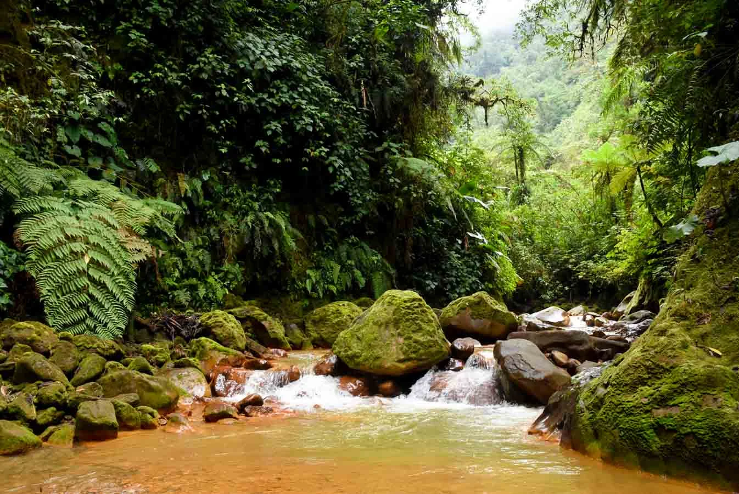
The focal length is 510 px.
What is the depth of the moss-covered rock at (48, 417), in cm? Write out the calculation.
Edges: (36, 424), (63, 411)
Physical size ~ 24.3 cm
Size in the image = sqrt((63 - 36)**2 + (424 - 411)**2) = 30 px
Depth = focal length * physical size / size in the image = 510 * 24.3 / 30 = 413.1 cm
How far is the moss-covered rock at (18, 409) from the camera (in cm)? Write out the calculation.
Edges: (4, 409), (36, 409)
Physical size ~ 24.4 cm
Size in the image = 36 - 4 = 32 px
Depth = focal length * physical size / size in the image = 510 * 24.4 / 32 = 388.9 cm
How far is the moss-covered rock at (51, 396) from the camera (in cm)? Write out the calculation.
Edges: (35, 395), (68, 395)
Physical size ~ 27.6 cm
Size in the image = 68 - 35 = 33 px
Depth = focal length * physical size / size in the image = 510 * 27.6 / 33 = 426.5 cm
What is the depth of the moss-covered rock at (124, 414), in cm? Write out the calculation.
Edges: (111, 400), (140, 428)
Physical size ~ 34.3 cm
Size in the image = sqrt((140 - 111)**2 + (428 - 400)**2) = 40 px
Depth = focal length * physical size / size in the image = 510 * 34.3 / 40 = 437.3 cm
